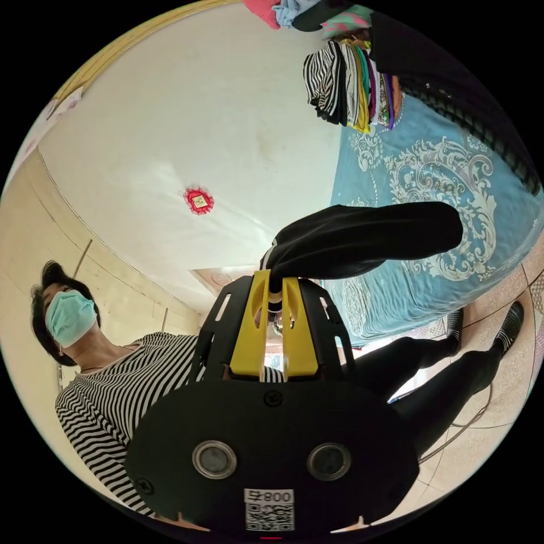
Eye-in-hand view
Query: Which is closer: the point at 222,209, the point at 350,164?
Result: The point at 350,164.
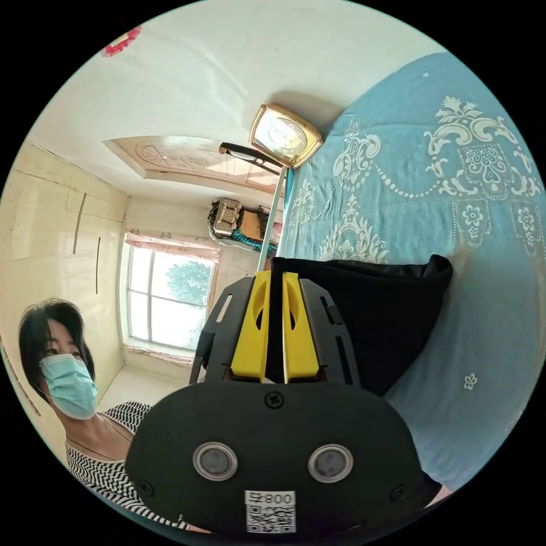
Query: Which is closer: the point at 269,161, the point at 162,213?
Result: The point at 269,161.
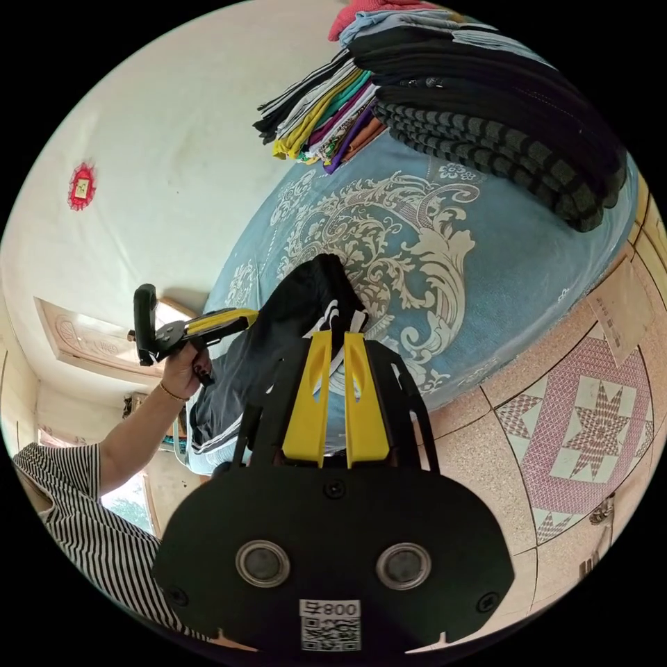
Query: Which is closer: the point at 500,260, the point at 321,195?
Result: The point at 500,260.
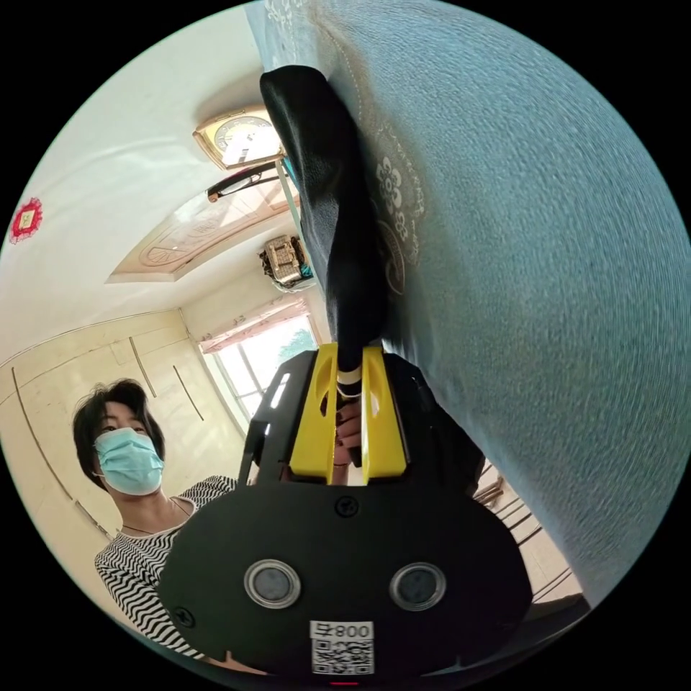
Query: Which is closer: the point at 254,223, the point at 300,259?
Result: The point at 254,223.
